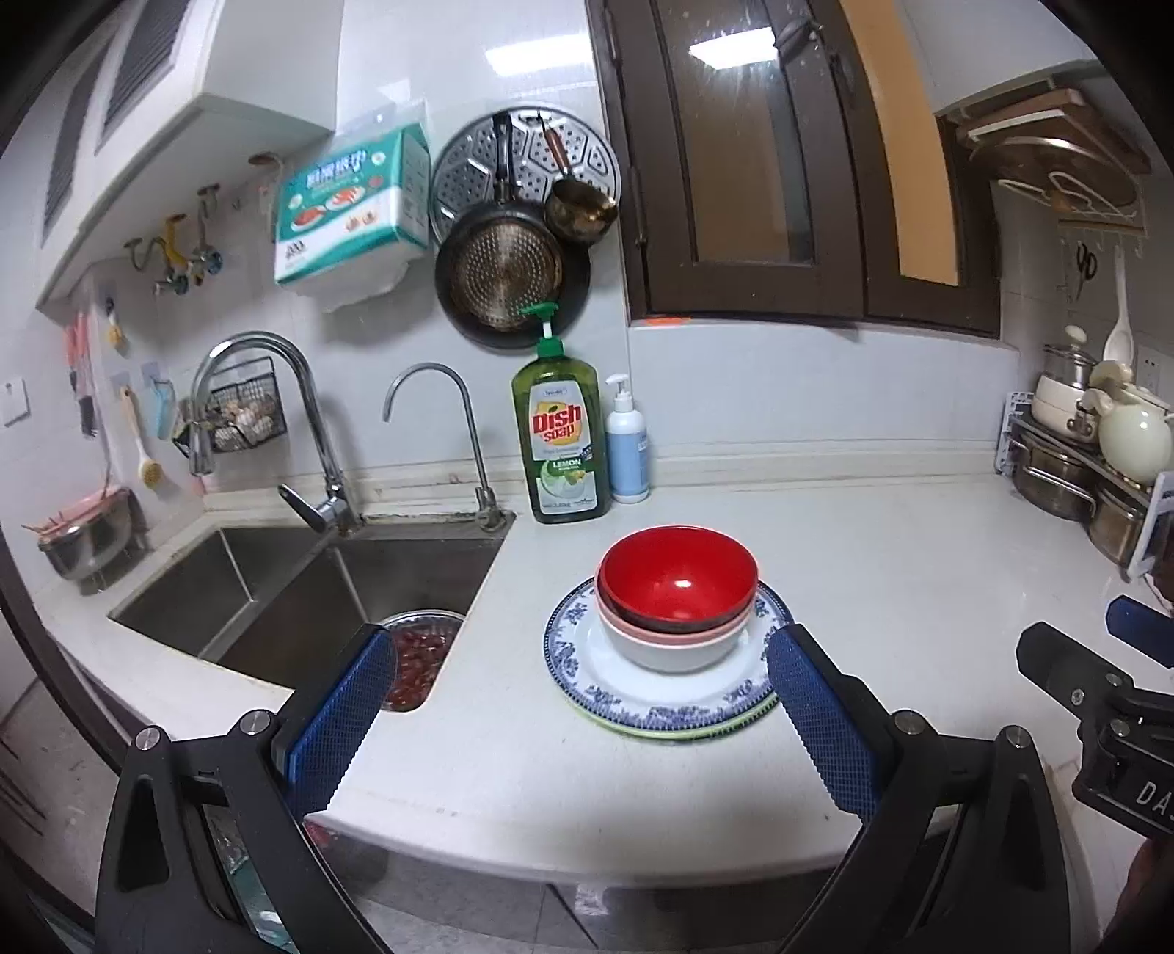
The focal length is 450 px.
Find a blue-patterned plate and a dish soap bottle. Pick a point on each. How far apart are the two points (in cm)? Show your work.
Blue-patterned plate: at (629, 697), depth ≈ 30.2 cm
Dish soap bottle: at (556, 389), depth ≈ 51.6 cm
Difference across the image ≈ 27.8 cm
Depth difference = 51.6 - 30.2 = 21.4 cm
Straight-line distance = sqrt(difference across the image^2 + depth difference^2) = sqrt(27.8^2 + 21.4^2) = 35.1 cm
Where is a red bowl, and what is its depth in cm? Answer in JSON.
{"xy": [666, 577], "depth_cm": 36.0}
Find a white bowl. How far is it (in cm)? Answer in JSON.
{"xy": [658, 657], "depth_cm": 29.9}
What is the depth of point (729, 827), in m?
0.21
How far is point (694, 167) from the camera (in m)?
0.52
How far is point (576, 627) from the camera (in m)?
0.38
